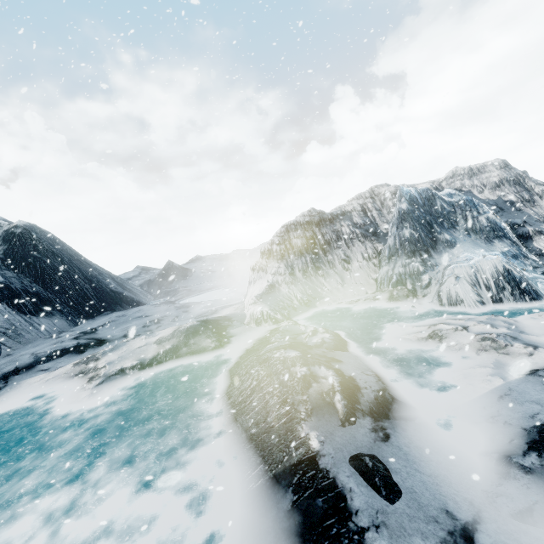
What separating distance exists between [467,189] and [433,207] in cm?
430

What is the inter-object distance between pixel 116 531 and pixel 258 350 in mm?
5424

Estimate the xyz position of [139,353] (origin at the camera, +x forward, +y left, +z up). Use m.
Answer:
(12.14, 5.90, -3.62)

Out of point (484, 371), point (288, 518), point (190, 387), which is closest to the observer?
point (288, 518)

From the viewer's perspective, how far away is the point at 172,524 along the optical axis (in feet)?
14.7

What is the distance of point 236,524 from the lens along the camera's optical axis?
4.16 meters

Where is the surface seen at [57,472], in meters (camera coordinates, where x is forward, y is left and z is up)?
(6.36, 5.01, -4.68)

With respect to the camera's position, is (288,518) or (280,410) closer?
(288,518)

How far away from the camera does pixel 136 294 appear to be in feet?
100

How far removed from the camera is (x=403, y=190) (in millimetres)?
16641

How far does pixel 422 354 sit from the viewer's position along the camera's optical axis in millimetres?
7664

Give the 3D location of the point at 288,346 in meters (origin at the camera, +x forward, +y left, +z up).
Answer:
(8.11, -0.49, -2.22)

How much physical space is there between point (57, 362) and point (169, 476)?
1211cm

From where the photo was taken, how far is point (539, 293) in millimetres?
9047

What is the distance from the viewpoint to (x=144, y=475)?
5668mm

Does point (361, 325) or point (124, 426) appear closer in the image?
point (124, 426)

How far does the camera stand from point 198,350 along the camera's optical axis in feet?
37.0

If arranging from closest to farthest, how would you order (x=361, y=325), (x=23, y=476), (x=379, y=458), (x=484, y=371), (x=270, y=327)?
(x=379, y=458) → (x=484, y=371) → (x=23, y=476) → (x=361, y=325) → (x=270, y=327)

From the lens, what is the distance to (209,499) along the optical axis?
15.6ft

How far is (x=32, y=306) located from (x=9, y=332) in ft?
11.4

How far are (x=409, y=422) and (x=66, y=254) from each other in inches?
1283

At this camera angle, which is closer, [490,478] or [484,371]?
[490,478]

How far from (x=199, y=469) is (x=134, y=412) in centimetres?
383
